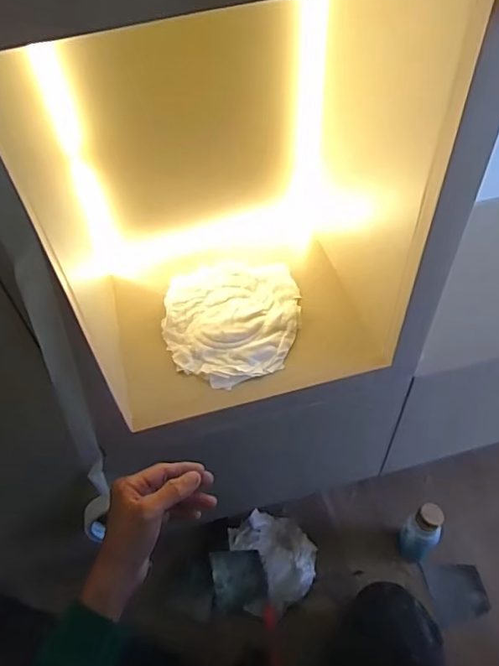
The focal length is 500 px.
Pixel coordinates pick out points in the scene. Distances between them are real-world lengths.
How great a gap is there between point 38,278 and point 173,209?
47.9 centimetres

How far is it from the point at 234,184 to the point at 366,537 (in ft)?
2.277

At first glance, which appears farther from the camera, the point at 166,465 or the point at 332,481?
the point at 332,481

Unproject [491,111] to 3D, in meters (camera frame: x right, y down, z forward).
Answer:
(0.182, -0.166, 0.382)

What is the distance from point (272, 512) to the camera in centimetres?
103.0

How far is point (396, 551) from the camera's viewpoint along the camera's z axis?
95.5cm

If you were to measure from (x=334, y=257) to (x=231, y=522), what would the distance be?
0.573 m

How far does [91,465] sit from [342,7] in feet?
1.976

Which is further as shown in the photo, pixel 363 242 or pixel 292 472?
pixel 292 472

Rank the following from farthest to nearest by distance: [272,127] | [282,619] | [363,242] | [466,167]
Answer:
[282,619] → [272,127] → [363,242] → [466,167]

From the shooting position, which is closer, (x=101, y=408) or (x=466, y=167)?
(x=466, y=167)

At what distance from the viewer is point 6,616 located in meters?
0.547

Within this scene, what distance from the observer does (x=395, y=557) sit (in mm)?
951

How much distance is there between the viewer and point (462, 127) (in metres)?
0.387

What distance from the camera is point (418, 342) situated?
81.9 cm

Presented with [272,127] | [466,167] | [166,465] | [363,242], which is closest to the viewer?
[466,167]

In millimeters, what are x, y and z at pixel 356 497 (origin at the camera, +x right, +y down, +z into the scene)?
(216, 334, 1037)

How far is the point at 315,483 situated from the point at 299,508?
0.506 feet

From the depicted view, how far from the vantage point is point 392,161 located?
65.1 cm

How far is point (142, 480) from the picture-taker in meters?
0.515

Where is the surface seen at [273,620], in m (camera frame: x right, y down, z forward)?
(0.042, 0.507, 0.903)

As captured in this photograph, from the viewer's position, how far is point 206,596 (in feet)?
3.021

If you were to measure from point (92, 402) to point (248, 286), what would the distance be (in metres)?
0.271
